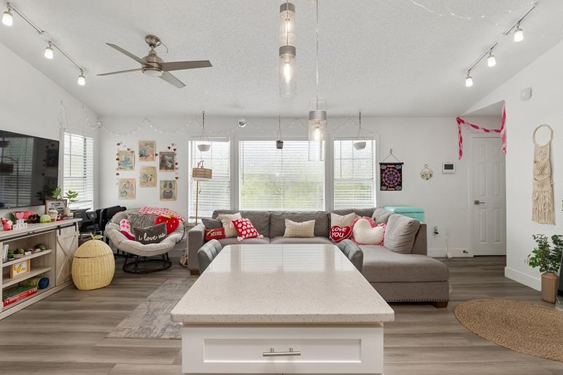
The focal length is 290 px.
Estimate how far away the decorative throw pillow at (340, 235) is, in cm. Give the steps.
Endpoints: (329, 233), (352, 233)
Actual span ≈ 31.6 cm
Apparent span = 352 - 329 = 23 px
Distance from the camera = focal length * actual span / apparent span = 290 * 31.6 / 23 = 398.4 cm
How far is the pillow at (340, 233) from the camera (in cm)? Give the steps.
Endpoints: (329, 234), (352, 234)
Actual span ≈ 31.4 cm
Apparent span = 352 - 329 = 23 px
Distance from the camera = focal length * actual span / apparent span = 290 * 31.4 / 23 = 395.9 cm
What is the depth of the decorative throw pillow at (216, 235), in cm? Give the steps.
Endpoints: (204, 235), (225, 233)
Actual span ≈ 29.5 cm
Apparent span = sqrt((225 - 204)^2 + (235 - 233)^2) = 21 px
Distance from the camera = focal length * actual span / apparent span = 290 * 29.5 / 21 = 407.4 cm
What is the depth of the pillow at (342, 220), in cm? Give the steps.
Endpoints: (330, 217), (356, 217)
Actual span ≈ 37.8 cm
Apparent span = 356 - 330 = 26 px
Distance from the camera = focal length * actual span / apparent span = 290 * 37.8 / 26 = 421.6 cm
